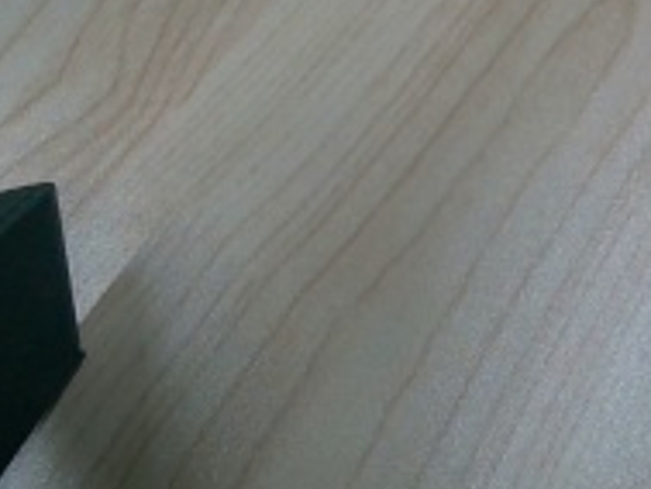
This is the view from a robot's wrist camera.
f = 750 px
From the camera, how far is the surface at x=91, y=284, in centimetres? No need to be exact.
10
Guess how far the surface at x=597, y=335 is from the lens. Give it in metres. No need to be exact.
0.10
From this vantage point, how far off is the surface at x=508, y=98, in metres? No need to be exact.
0.11
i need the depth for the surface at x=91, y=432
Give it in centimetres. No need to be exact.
10
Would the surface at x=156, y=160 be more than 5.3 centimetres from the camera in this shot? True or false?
True.
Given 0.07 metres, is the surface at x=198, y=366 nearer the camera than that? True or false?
False.
